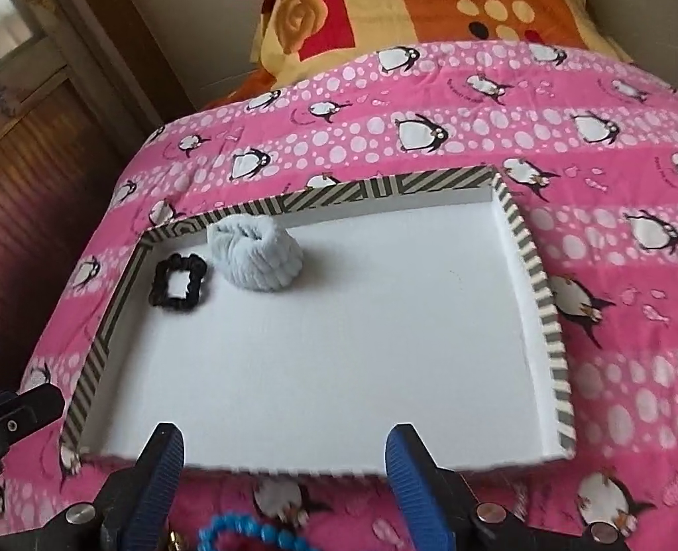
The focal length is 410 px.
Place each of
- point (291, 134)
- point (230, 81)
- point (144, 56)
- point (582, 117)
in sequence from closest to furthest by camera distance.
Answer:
point (582, 117), point (291, 134), point (144, 56), point (230, 81)

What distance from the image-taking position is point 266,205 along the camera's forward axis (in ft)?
1.140

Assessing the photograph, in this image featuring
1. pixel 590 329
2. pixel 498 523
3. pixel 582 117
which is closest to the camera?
pixel 498 523

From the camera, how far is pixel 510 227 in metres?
0.279

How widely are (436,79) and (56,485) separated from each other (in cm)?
56.3

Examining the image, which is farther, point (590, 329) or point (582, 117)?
point (582, 117)

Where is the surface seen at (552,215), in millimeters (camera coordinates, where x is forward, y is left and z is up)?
(304, -177, 54)

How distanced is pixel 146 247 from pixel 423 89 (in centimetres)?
34.5

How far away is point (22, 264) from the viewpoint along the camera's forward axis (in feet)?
1.529

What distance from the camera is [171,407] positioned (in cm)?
26.8

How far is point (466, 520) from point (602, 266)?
0.868 ft

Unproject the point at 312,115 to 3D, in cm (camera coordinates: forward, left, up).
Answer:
(46.7, 2.7, 19.4)

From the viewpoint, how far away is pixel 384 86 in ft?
1.479

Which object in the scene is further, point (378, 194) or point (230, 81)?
point (230, 81)

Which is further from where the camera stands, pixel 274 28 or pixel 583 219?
pixel 274 28

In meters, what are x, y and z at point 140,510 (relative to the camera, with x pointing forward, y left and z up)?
(0.069, 0.041, -0.050)

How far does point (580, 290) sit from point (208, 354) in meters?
0.279

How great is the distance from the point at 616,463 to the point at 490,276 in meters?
0.152

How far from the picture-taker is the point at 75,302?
0.372 meters

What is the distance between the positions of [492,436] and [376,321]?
11.0 cm

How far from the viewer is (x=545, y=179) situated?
330mm

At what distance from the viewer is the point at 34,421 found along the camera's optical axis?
0.444 feet

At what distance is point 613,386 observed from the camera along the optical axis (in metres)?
0.206
